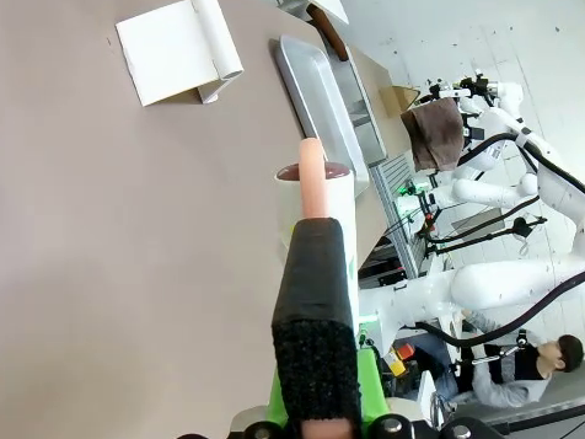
Operator: Say whether the point at (90, 410) sits closer to the lens than the point at (214, 231) does.
Robot: Yes.
Operator: Could you estimate how far the point at (240, 145) is from the camera?
Robot: 60.6 cm.
Operator: Checking: how far is the point at (156, 387) from my camera right now?
Robot: 34.7 cm.
